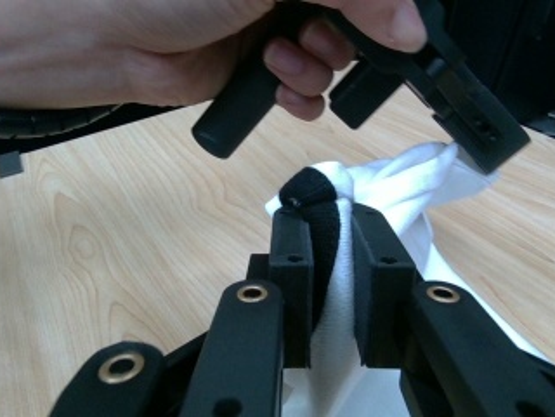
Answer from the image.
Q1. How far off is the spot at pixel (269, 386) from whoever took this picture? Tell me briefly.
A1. 49 mm, roughly.

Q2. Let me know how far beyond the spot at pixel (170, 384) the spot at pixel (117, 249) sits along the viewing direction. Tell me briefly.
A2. About 241 mm further away.

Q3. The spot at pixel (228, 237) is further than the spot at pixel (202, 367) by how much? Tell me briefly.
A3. Around 257 mm, I think.

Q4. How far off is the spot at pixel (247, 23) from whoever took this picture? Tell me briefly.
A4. 138 mm.

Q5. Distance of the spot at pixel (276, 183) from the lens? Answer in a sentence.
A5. I'd estimate 363 mm.

